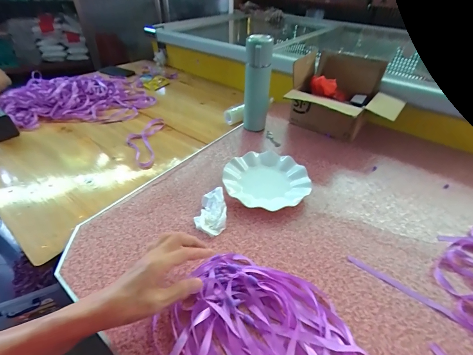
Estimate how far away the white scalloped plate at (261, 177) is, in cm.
55.1
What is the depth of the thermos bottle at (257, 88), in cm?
66.5
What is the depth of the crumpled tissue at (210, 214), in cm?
48.2
